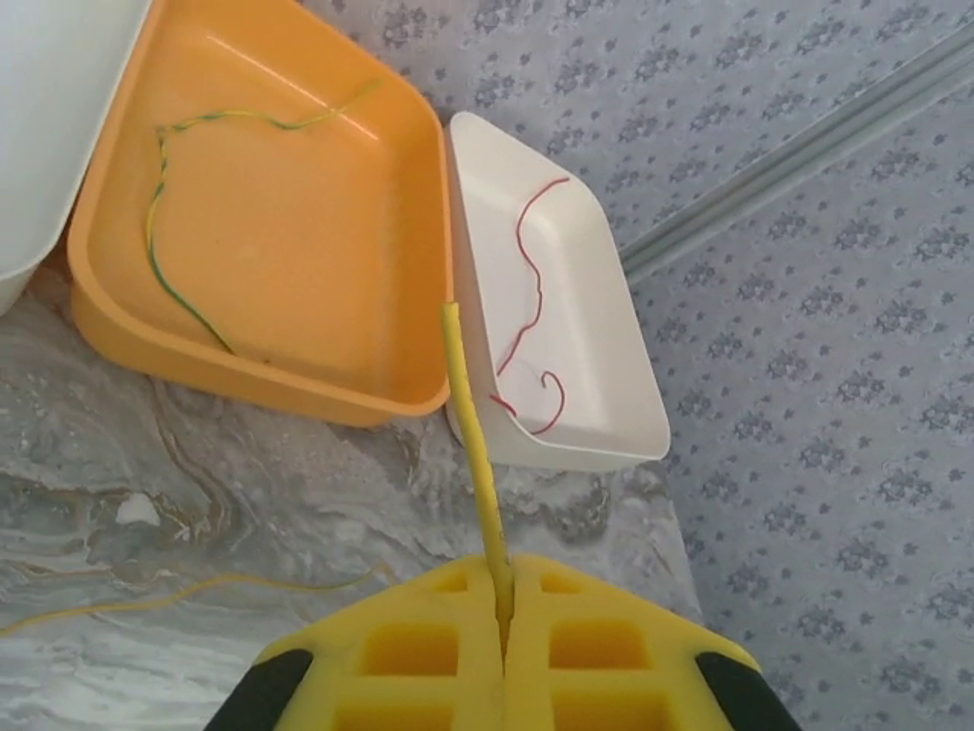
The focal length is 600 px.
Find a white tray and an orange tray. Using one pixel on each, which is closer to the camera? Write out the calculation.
White tray: pixel (586, 338), depth ≈ 71.7 cm
Orange tray: pixel (306, 239), depth ≈ 48.4 cm
Compare the depths: 48.4 < 71.7
Closer to the camera: orange tray
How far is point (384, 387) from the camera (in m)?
0.470
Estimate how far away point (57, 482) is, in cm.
30.5
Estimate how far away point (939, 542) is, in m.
0.583
